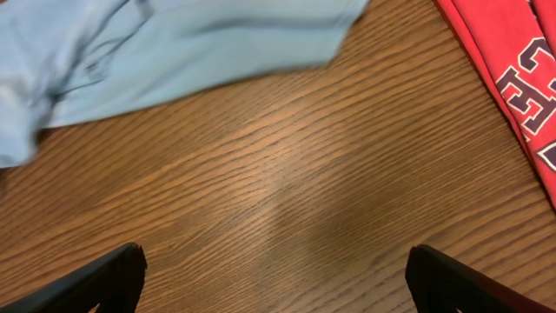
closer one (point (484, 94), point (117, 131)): point (484, 94)
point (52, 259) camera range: 290 mm
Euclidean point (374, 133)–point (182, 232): 206 mm
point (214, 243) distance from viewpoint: 271 mm
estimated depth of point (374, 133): 259 mm
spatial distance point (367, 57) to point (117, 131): 262 mm
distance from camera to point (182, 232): 275 mm
